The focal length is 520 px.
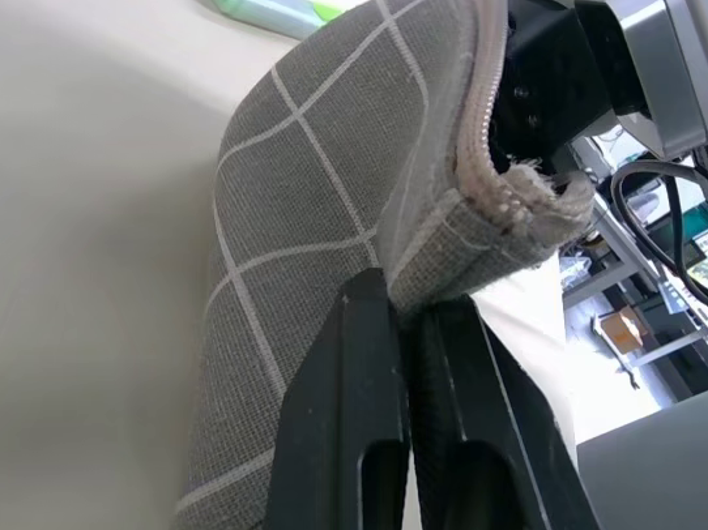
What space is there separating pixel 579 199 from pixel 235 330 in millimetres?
76

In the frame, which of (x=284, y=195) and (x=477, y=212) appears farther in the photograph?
(x=284, y=195)

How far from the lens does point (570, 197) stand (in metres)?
0.070

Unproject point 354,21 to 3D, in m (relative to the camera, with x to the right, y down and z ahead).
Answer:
(0.000, -0.065, 0.135)

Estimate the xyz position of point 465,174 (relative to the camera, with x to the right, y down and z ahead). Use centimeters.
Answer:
(1.4, -1.1, 6.4)

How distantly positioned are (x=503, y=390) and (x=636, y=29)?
93 mm

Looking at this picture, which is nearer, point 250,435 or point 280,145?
point 250,435

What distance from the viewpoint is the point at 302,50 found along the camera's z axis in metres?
0.144

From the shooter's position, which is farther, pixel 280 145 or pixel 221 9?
pixel 221 9

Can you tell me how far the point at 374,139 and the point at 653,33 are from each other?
0.066 m

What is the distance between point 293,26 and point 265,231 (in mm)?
240

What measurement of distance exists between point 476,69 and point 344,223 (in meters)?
0.047

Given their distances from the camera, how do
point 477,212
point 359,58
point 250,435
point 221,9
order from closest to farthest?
point 477,212
point 250,435
point 359,58
point 221,9

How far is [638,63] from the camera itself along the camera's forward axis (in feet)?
0.374

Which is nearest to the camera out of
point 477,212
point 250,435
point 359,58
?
point 477,212

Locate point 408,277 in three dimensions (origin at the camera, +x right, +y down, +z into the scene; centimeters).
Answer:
(0.8, 0.2, 7.2)

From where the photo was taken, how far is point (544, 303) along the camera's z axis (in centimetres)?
39.9

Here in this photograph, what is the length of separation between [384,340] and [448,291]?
0.041 ft

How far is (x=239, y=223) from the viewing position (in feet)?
0.445

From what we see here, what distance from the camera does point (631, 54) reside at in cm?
11.4

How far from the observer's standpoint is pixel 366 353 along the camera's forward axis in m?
0.065

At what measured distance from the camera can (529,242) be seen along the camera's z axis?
0.066 meters

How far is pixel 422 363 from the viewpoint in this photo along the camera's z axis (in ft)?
0.224
